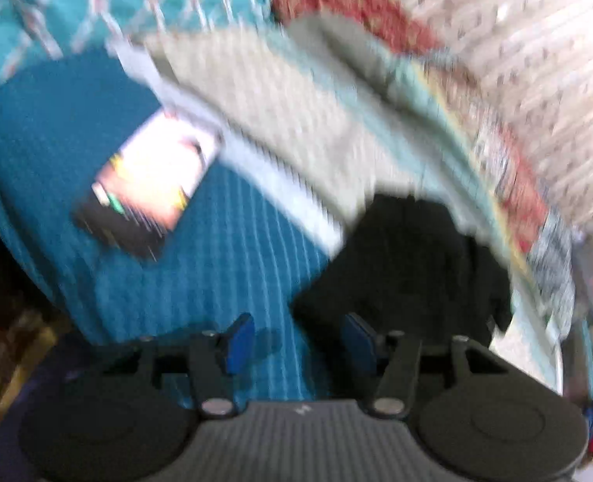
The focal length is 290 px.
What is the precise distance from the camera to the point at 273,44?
1.531ft

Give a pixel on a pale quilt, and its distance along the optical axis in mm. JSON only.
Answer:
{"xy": [296, 113], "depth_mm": 370}

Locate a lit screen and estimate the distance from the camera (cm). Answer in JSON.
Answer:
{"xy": [148, 187], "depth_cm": 19.7}

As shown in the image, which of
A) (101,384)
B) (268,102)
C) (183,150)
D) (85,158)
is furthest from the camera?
(268,102)

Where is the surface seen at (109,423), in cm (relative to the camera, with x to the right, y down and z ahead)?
(-4.1, 3.9, 4.4)

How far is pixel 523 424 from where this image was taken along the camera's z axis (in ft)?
0.127

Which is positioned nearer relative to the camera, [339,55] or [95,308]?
[95,308]

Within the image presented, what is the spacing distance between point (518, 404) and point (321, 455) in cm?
4.9

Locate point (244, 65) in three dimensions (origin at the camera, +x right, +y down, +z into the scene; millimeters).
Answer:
(-77, -257, 366)

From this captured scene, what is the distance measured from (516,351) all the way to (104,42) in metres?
0.893

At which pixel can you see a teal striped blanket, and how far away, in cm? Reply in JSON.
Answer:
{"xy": [202, 280], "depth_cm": 19.1}

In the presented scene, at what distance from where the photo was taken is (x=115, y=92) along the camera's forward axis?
0.217m

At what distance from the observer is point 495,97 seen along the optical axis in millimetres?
986

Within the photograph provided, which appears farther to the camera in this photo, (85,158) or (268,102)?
(268,102)

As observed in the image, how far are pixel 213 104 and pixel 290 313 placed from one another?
236 mm

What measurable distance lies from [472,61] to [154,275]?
140.9cm

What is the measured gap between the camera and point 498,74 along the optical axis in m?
0.904

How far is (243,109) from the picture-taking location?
31.0 cm

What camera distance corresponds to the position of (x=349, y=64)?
0.597m

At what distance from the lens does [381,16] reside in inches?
26.91
